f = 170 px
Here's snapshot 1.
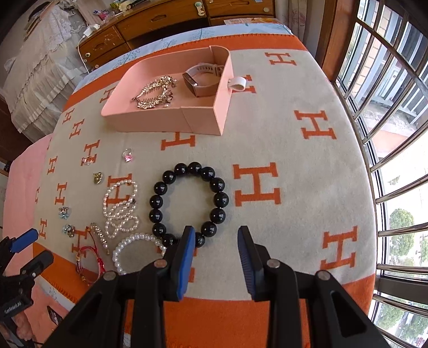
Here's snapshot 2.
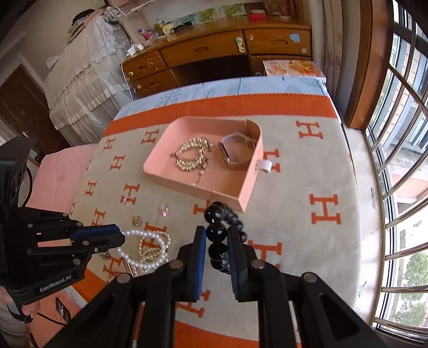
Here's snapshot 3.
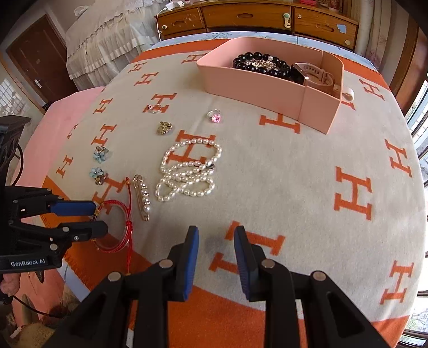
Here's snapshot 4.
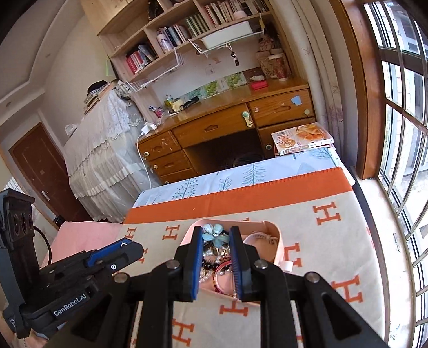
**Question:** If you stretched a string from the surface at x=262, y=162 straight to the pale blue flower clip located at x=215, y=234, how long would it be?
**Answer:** About 37.2 cm

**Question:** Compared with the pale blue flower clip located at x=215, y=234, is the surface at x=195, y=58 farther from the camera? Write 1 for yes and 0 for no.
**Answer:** 1

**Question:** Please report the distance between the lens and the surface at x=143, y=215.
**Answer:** About 50.6 cm

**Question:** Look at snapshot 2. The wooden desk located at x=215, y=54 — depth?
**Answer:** About 78.0 cm

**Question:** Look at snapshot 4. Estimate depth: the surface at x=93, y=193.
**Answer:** About 153.3 cm

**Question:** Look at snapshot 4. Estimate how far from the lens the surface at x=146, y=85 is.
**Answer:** About 110.4 cm

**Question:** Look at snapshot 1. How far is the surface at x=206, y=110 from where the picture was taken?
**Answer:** About 15.8 cm

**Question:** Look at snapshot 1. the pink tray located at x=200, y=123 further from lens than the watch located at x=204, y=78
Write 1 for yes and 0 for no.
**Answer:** 0

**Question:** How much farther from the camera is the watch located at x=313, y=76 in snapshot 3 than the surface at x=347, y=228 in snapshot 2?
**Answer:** 2.7 cm

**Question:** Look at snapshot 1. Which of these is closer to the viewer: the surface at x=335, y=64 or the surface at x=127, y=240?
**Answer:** The surface at x=127, y=240

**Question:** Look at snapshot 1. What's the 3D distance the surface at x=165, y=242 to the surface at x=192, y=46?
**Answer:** About 36.9 cm

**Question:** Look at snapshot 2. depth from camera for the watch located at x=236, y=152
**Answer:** About 29.0 cm

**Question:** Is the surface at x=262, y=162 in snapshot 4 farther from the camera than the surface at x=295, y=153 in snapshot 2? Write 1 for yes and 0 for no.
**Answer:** 1

